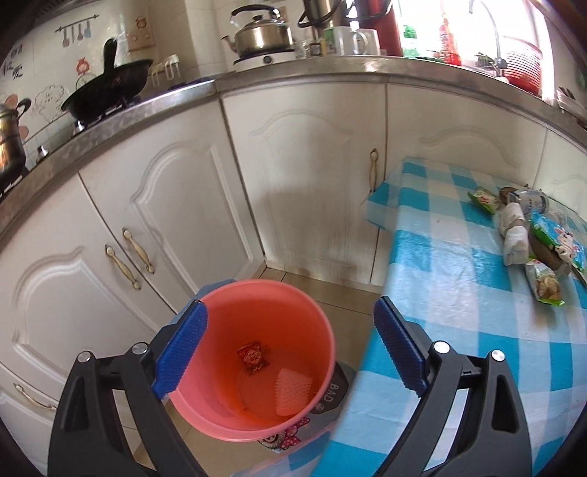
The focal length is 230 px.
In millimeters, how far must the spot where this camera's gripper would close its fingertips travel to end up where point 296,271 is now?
797

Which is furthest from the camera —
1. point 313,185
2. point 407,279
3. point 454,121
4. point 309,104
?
point 313,185

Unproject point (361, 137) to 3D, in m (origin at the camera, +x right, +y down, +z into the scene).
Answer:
(0.156, -0.224, 0.441)

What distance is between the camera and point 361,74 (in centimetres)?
34.1

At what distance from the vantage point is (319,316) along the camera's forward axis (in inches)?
10.53

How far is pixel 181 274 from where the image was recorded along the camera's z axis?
20.98 inches

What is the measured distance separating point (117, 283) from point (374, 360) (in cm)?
47.7

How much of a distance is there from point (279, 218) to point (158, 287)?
0.423m

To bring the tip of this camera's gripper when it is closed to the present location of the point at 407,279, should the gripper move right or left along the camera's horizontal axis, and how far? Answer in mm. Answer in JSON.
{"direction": "right", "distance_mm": 112}

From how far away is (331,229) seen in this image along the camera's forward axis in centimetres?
66.0

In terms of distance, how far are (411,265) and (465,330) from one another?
0.088 m

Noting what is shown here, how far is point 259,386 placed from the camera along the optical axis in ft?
1.283

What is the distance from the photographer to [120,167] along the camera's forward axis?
32.8 centimetres

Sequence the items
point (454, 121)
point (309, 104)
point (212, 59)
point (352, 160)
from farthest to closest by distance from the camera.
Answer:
point (212, 59)
point (352, 160)
point (309, 104)
point (454, 121)

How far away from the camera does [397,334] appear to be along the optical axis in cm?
8.1

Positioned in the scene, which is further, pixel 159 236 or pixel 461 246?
pixel 159 236

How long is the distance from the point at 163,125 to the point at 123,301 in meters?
0.392

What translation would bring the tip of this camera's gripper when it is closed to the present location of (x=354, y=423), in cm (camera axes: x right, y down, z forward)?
(4.3, 8.7, -2.2)

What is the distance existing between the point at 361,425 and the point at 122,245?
481mm

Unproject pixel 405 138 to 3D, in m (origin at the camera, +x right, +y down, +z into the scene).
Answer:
(0.244, -0.215, 0.396)

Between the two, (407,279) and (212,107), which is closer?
(407,279)

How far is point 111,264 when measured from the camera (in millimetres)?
345

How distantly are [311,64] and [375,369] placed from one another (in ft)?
1.636

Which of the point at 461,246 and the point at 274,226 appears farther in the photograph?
the point at 274,226

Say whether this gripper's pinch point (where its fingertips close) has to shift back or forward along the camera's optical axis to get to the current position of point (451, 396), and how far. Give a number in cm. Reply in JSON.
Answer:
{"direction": "back", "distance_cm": 8.9}

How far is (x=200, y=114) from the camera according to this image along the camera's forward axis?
469mm

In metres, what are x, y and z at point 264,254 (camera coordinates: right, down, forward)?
(-0.104, 0.060, 0.905)
